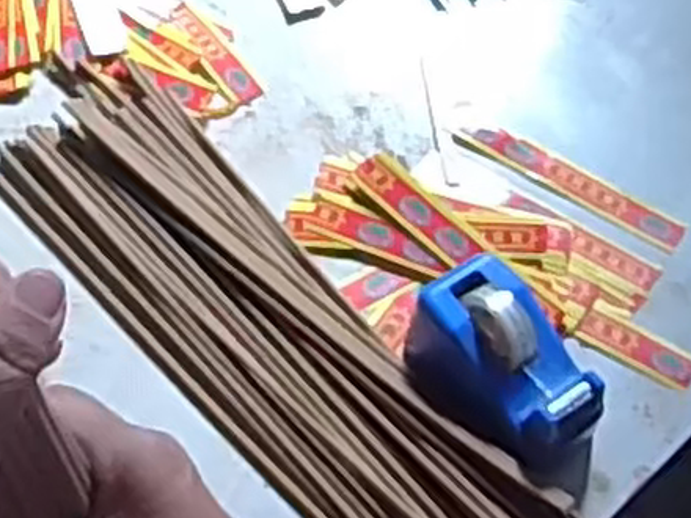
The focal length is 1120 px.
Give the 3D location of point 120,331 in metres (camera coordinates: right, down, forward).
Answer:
(-0.118, 0.038, 0.589)

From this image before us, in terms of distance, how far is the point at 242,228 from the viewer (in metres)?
0.621

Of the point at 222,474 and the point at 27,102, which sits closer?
the point at 222,474

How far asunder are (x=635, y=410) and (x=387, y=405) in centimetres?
13.1

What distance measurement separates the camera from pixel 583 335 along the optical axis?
61.0cm

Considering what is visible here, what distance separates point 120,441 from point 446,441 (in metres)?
0.206

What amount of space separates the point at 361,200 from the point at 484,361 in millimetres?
134

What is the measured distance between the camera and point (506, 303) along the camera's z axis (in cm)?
54.2

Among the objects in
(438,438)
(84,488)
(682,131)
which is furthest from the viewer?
(682,131)

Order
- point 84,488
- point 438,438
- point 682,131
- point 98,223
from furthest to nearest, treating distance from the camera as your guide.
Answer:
point 682,131
point 98,223
point 438,438
point 84,488

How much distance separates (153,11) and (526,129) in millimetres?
251

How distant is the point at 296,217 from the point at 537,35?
223mm

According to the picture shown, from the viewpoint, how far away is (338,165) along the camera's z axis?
25.40 inches

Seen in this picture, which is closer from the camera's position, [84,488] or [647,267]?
[84,488]

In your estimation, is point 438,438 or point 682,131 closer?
point 438,438

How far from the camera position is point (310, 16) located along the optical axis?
2.391 feet

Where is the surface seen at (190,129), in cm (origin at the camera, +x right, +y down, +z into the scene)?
(-9.2, -7.7, 65.8)

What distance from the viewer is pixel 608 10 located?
2.468 ft

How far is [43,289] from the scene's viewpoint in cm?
30.2

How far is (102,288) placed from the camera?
60.0 centimetres

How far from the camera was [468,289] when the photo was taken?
56.0 centimetres

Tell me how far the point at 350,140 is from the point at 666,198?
0.191m

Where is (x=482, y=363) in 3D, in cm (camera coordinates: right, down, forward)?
(6.6, 5.0, 54.9)
